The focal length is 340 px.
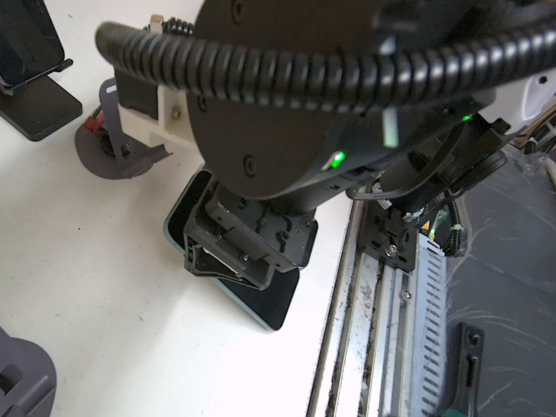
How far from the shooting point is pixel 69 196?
0.971 ft

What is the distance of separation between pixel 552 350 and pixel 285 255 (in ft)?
1.420

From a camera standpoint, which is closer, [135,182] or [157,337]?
[157,337]

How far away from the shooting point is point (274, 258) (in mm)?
201

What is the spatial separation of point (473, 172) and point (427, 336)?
163 millimetres

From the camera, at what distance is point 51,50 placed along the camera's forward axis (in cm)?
30.2

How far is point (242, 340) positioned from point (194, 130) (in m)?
0.229

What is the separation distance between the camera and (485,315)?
444 mm

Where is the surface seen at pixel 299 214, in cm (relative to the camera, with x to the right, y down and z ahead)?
(1.1, 0.4, 21.3)

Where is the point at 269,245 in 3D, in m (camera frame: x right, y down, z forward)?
(-0.006, 0.021, 0.195)

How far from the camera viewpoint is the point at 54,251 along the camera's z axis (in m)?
0.262

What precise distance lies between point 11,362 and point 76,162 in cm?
21.1

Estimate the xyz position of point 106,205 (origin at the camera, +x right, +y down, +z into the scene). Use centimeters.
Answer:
(-16.8, -0.2, 30.8)

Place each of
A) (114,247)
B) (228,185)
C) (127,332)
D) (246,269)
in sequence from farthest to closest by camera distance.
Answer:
(114,247)
(127,332)
(246,269)
(228,185)

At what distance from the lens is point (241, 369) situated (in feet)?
0.926

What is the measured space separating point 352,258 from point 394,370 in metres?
0.116

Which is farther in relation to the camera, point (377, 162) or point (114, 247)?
point (114, 247)

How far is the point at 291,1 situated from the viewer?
8.1 cm

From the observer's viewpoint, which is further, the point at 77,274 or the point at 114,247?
the point at 114,247

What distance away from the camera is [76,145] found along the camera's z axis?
1.075 ft

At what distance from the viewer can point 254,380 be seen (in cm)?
28.2

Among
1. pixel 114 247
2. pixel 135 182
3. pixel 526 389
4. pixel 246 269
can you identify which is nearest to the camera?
pixel 246 269

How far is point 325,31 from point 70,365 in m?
0.266
